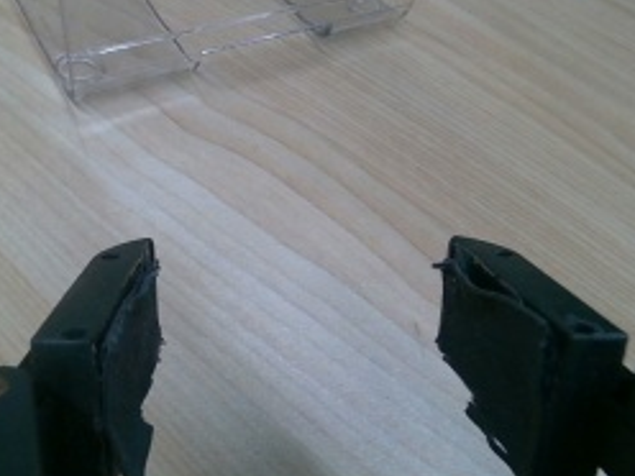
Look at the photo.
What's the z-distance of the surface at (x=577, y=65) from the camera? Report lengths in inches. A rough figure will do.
About 10 in.
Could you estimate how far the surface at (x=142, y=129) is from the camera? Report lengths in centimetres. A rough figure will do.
I'd say 18 cm.
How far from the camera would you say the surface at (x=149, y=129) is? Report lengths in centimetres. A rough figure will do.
The surface at (x=149, y=129) sits about 18 cm away.
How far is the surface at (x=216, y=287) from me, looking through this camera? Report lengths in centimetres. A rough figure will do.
15 cm.
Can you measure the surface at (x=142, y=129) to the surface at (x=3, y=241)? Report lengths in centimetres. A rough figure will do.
That's roughly 6 cm.
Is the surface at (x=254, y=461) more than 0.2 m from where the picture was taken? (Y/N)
N
